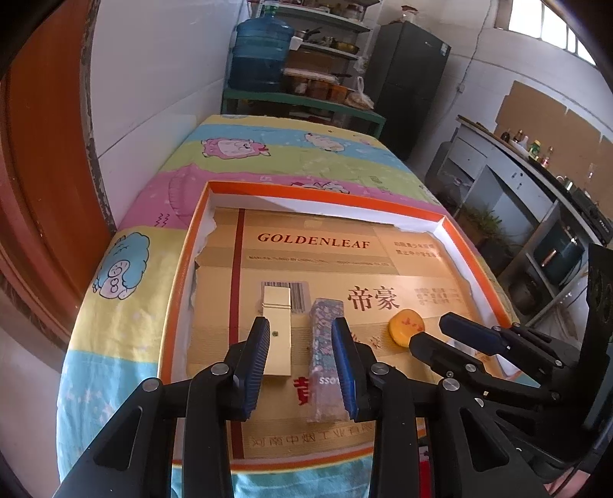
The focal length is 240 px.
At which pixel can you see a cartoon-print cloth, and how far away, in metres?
[268, 153], 0.361 metres

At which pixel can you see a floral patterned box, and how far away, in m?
(324, 359), 0.128 m

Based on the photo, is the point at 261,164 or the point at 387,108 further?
the point at 387,108

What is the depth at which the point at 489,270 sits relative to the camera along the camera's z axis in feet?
0.93

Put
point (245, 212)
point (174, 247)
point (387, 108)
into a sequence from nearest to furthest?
point (174, 247)
point (245, 212)
point (387, 108)

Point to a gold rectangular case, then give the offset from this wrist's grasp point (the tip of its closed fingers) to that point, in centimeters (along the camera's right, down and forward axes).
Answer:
[276, 333], offset (-1.5, 0.8, 0.6)

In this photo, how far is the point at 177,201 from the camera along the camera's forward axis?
0.751ft

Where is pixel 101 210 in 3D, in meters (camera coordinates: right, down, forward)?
(-0.190, -0.049, 0.160)

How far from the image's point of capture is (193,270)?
165 millimetres

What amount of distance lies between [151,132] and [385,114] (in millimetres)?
2162

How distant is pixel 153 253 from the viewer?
177 mm

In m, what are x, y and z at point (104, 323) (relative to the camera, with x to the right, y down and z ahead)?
(-0.145, 0.045, 0.123)

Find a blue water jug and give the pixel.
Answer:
(261,57)

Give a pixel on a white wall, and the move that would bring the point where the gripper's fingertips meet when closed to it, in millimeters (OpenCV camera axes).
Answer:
(153,96), offset (-198, -256, 79)

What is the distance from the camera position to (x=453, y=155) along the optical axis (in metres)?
1.21

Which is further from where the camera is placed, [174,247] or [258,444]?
[174,247]

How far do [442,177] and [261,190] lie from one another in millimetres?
1646

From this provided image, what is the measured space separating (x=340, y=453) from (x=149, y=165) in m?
0.37

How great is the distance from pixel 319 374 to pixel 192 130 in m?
0.56

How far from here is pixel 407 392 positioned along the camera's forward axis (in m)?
0.06

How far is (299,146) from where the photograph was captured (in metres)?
0.41

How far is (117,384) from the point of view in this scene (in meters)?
0.10

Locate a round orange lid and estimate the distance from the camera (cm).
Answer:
(406, 329), 16.3 cm
